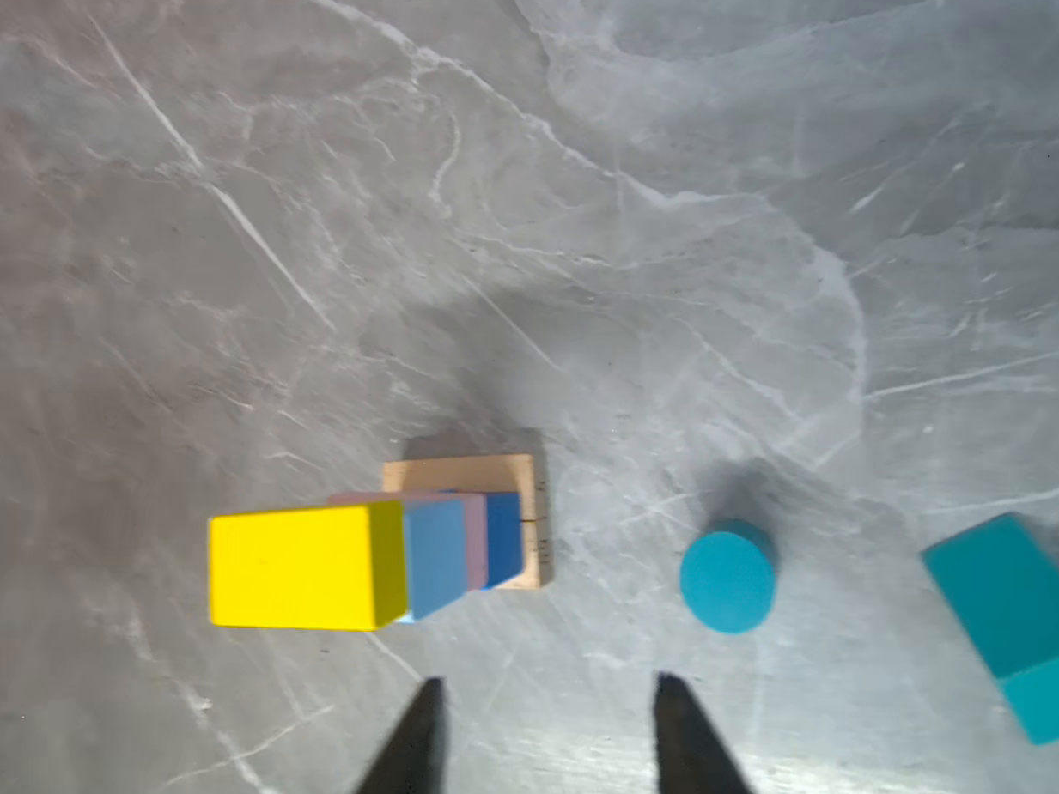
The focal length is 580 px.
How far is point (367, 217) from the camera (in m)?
0.295
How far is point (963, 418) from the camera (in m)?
0.187
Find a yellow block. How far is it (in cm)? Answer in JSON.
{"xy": [303, 566], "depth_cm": 15.8}
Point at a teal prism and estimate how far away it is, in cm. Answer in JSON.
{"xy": [1022, 617], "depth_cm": 16.1}
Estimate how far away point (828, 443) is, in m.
0.203
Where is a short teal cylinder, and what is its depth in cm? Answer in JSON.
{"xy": [728, 583], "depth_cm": 18.4}
